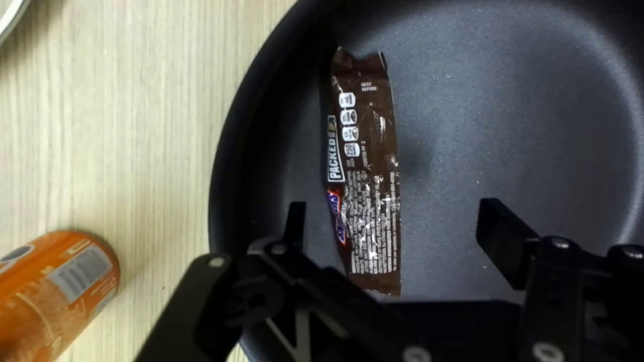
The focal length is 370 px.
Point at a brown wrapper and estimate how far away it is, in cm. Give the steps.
Location: (363, 176)
Edge pixels: (327, 172), (398, 170)
Size in the image = √((398 − 327)² + (172 − 170)²) = 71 px
Actual size ≈ 3.8 cm
Distance = focal length × actual size / size in the image = 370 × 3.8 / 71 = 19.8 cm
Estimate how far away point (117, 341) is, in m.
0.238
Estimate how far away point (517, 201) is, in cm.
22.6
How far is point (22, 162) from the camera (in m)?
0.209
